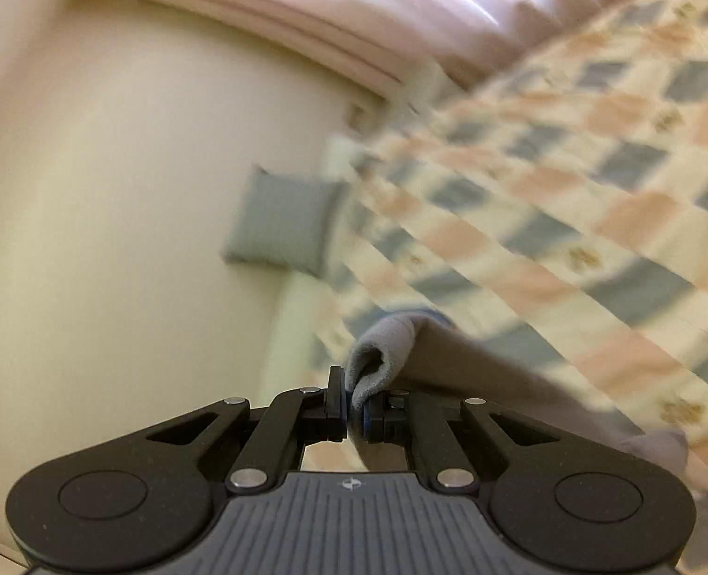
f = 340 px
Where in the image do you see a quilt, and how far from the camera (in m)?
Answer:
(x=567, y=205), 0.64 metres
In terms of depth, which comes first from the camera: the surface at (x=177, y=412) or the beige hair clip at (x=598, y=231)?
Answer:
I'd need a view that shows the beige hair clip, and this one doesn't.
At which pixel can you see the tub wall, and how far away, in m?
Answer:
I don't see any tub wall in this image.
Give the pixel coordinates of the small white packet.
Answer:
I can't find the small white packet in this picture.
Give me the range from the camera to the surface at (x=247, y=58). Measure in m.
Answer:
1.50 metres
